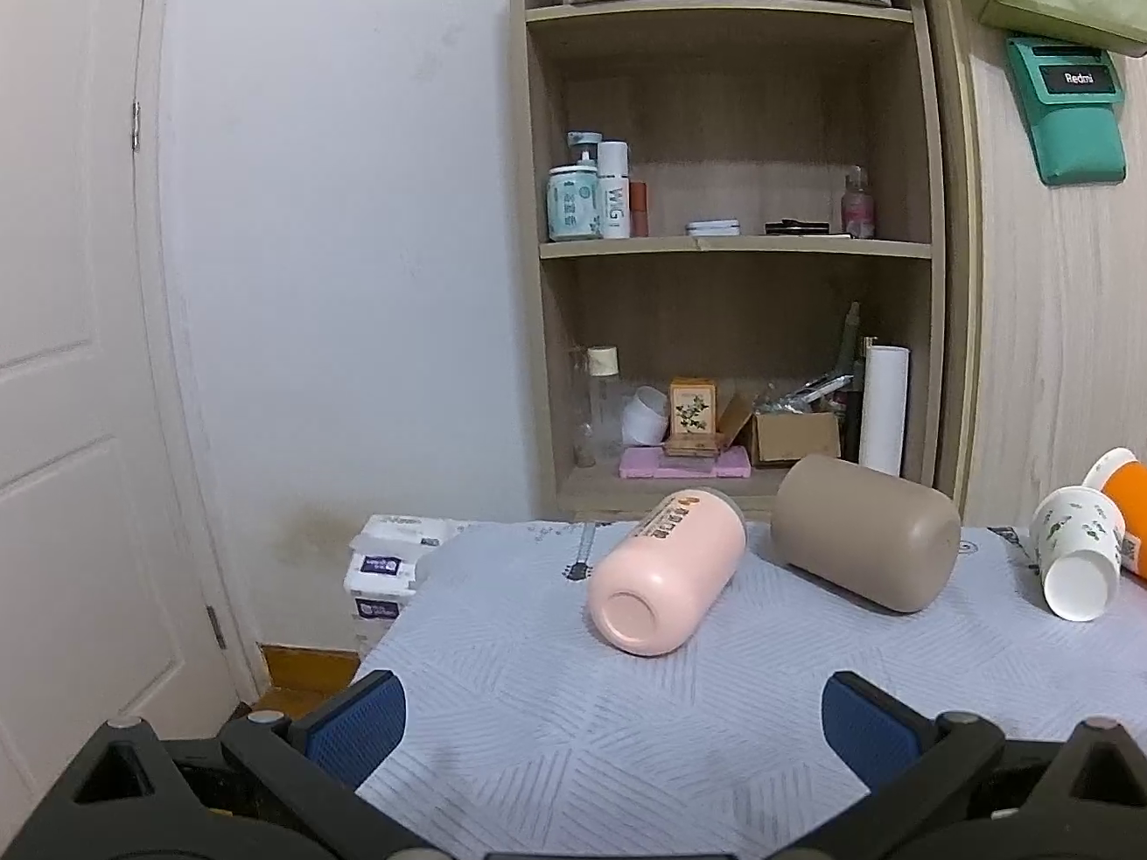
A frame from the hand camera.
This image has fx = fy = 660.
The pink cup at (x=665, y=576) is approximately 58 mm in width.
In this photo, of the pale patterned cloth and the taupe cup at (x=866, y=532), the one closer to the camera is the pale patterned cloth.
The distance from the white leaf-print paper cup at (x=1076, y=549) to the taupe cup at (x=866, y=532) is 140 mm.
